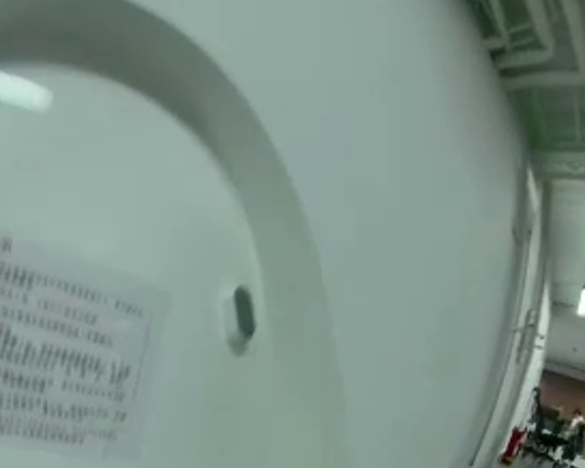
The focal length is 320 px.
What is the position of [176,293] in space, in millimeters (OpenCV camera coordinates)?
(-75, 37, 205)

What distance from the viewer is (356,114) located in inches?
25.98

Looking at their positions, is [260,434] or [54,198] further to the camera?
[260,434]

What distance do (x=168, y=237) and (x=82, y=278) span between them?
6.8 centimetres

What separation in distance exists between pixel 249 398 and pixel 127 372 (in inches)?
4.31

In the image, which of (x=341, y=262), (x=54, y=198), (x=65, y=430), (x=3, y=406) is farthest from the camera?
(x=341, y=262)

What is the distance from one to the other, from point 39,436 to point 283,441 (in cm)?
21.5

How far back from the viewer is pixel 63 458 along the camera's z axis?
0.114 m

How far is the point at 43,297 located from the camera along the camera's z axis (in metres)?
0.135

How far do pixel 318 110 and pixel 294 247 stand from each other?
363mm

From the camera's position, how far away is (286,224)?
0.895 ft

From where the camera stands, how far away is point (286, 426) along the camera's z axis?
10.42 inches

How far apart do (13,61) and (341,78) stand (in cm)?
56.8

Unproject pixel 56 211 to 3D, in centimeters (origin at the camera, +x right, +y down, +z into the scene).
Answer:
(-12.8, -2.1, 15.4)

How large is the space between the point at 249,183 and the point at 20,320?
0.653 feet

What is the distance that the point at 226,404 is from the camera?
21.4 cm

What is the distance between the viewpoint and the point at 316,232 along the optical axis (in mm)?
519

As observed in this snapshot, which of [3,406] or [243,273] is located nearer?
[3,406]

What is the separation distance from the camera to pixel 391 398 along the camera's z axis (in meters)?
0.684

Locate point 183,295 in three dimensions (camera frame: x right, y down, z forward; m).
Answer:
(-0.071, 0.039, 0.208)

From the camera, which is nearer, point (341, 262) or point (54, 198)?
point (54, 198)

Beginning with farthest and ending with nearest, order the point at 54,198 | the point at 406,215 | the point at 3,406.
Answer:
the point at 406,215 → the point at 54,198 → the point at 3,406

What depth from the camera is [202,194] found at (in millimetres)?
246
